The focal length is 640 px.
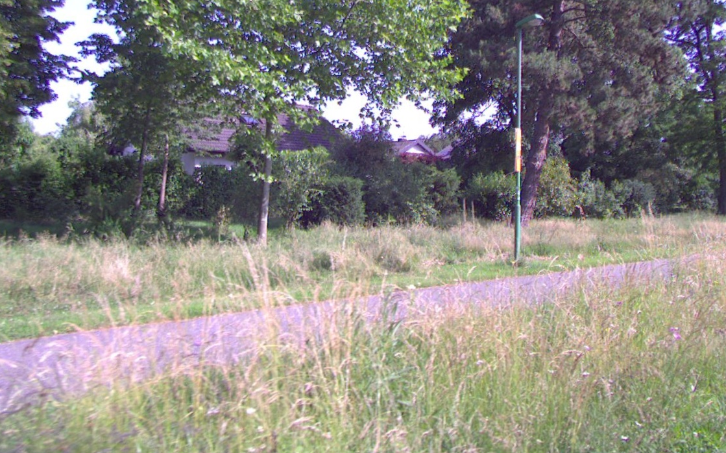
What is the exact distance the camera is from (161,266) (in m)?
9.39

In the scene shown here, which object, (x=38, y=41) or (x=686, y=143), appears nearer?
(x=38, y=41)

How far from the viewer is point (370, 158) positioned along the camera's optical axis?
24.7 metres

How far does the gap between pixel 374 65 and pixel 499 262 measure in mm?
5111

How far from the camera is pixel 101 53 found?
18586 mm

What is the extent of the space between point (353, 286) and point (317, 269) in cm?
204

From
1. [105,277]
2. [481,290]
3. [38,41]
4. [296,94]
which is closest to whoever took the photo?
[105,277]

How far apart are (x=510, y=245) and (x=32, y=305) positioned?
35.8 feet

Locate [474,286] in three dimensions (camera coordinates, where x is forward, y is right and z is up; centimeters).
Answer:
(1064, 179, -92)

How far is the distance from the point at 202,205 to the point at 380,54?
1504cm

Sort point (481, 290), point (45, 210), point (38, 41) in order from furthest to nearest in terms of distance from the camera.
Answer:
point (45, 210) → point (38, 41) → point (481, 290)

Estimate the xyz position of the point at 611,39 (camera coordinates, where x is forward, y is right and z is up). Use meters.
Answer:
(22.12, 8.43, 6.16)

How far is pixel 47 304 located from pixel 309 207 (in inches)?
599

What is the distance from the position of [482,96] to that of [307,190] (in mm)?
17288

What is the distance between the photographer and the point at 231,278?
384 inches

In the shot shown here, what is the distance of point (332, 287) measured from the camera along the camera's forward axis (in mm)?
10030

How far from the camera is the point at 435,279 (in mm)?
11029

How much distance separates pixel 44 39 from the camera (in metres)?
15.8

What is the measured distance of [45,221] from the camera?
21.2 metres

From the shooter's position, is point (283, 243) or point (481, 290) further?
point (283, 243)

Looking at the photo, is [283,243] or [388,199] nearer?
[283,243]

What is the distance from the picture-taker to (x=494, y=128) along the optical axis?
112ft

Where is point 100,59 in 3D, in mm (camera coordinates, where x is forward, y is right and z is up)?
(19171, -8115, 4944)
